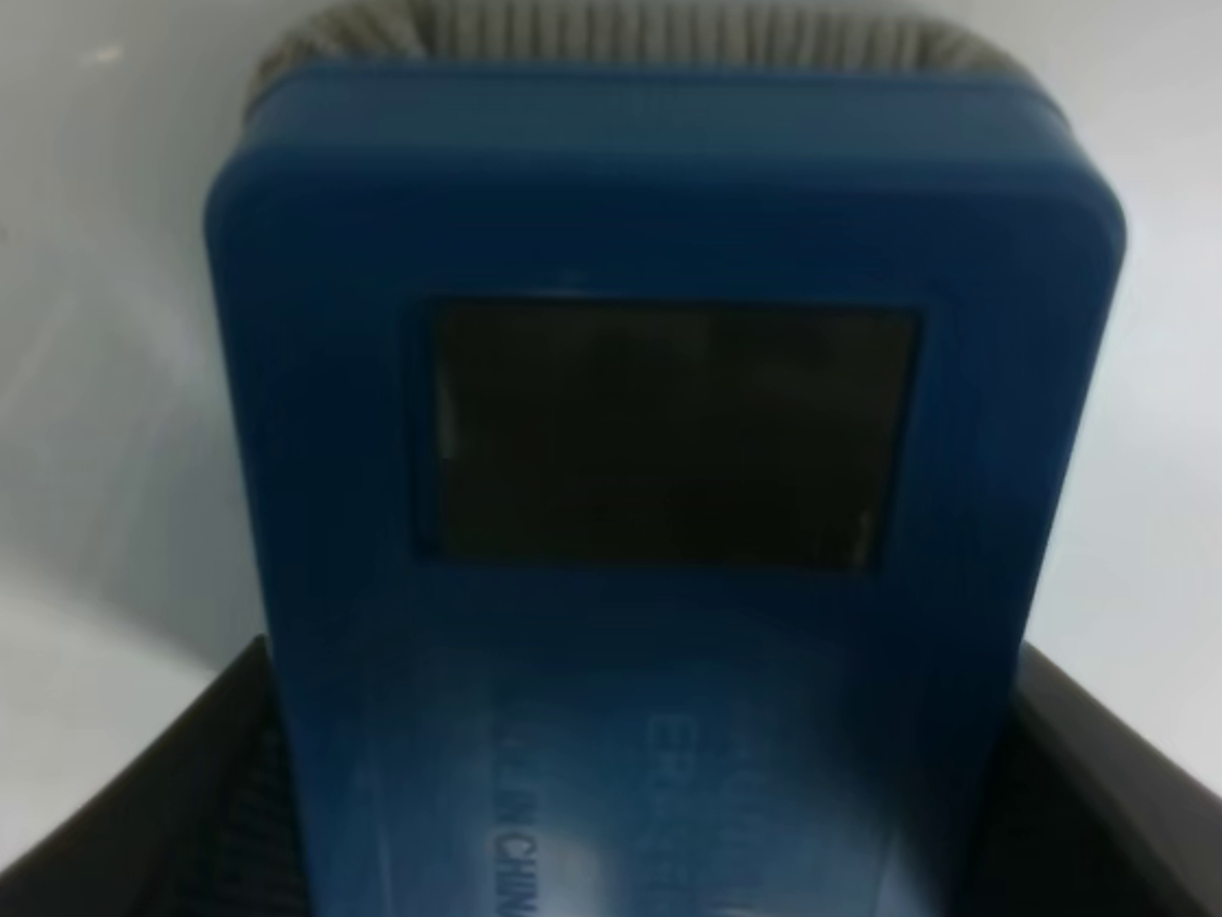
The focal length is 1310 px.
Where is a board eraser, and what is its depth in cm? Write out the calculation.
Pixel: (666, 553)
Endpoints: (245, 469), (1063, 469)
Size in the image = 1063 - 245 = 818 px
Actual size ~ 5.4 cm
Depth = focal length * actual size / size in the image = 1310 * 5.4 / 818 = 8.6 cm
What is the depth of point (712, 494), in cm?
8.8
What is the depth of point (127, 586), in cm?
11.8
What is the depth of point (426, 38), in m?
0.095
